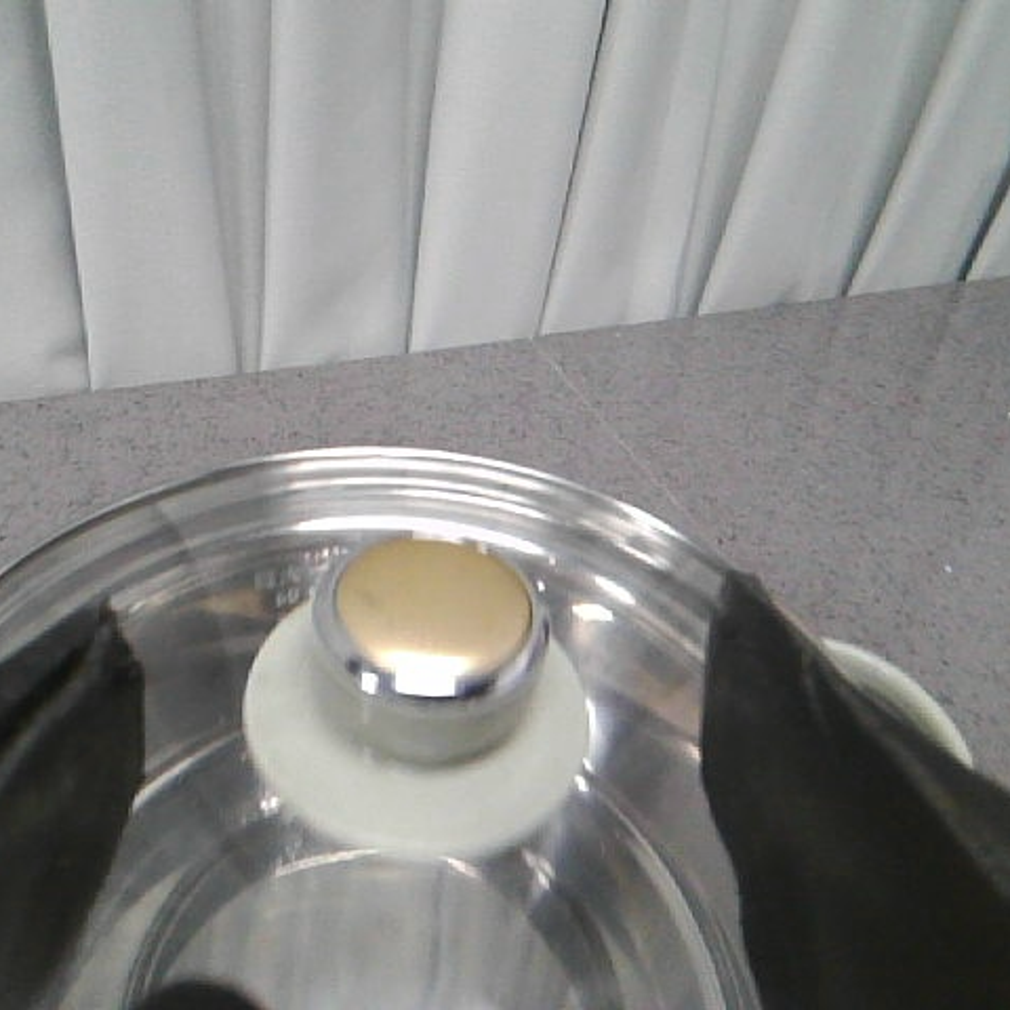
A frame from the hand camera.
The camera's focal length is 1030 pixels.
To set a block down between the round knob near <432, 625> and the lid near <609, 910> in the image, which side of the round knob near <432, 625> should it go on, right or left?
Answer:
right
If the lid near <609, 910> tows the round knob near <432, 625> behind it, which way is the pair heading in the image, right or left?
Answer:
right
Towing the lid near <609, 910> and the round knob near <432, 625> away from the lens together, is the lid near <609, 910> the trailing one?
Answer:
no
